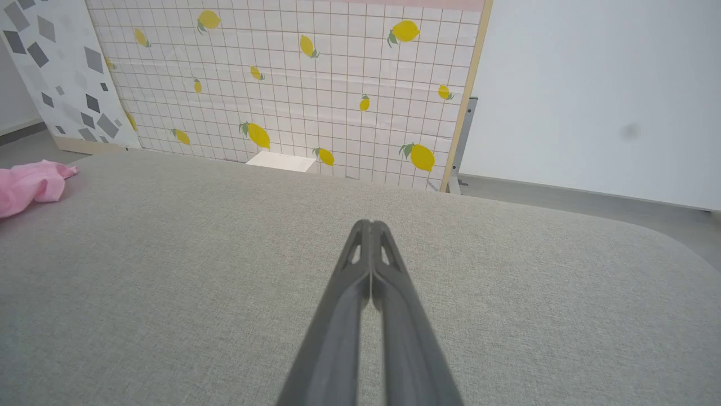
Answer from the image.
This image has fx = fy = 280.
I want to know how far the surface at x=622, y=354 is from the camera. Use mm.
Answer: 222
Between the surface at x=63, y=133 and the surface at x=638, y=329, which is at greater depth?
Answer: surface at x=63, y=133
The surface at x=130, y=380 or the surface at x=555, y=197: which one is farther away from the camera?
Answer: surface at x=555, y=197
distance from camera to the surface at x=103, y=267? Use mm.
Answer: 268
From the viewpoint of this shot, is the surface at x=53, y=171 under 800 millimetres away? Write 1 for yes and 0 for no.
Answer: 1
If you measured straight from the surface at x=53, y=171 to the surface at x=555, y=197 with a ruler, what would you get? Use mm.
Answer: 1234
